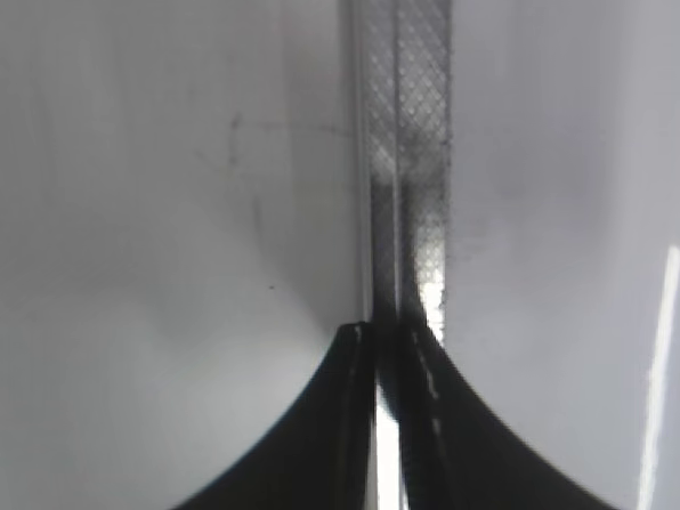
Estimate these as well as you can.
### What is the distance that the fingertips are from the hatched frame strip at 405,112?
Approx. 2.1 inches

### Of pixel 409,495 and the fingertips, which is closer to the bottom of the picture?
Pixel 409,495

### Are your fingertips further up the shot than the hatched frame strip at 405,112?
No

